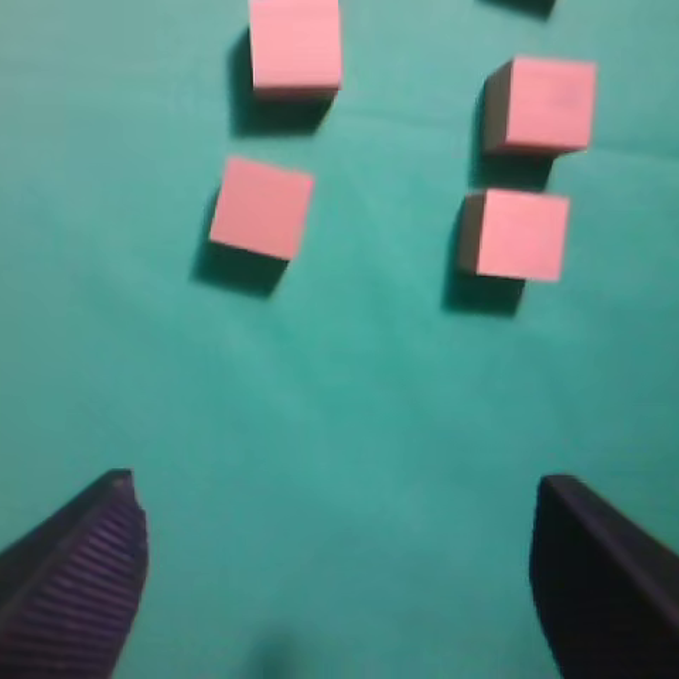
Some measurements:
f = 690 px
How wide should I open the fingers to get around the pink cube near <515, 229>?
roughly 37 mm

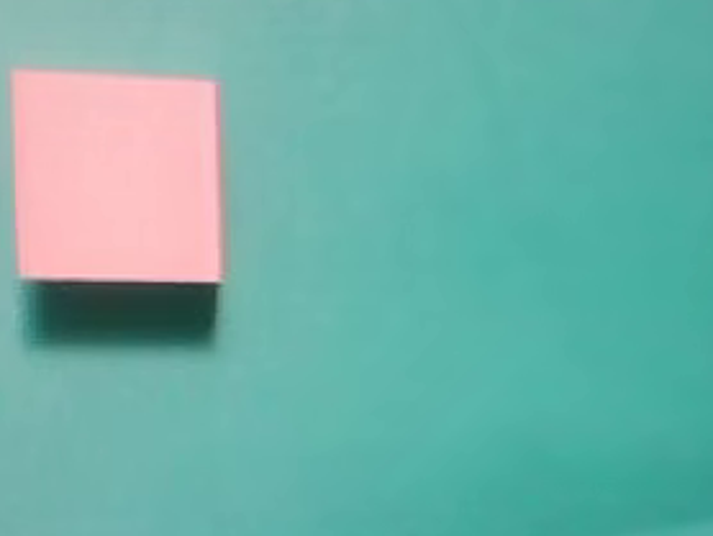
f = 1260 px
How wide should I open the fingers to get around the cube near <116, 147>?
roughly 29 mm

